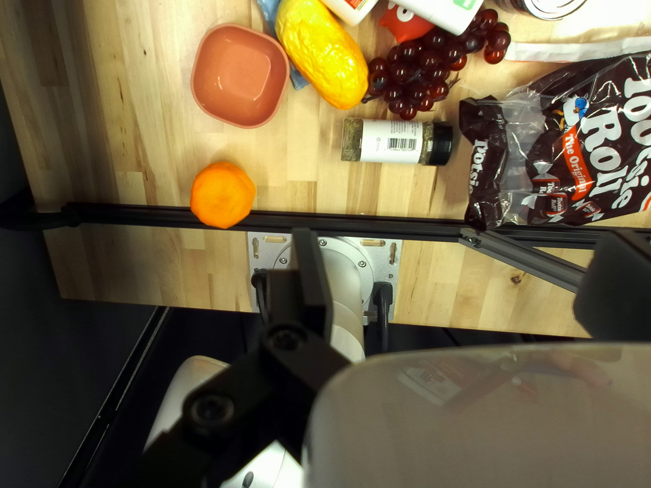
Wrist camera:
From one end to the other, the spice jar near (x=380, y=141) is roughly 0.107 m.
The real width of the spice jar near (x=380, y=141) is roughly 0.041 m.
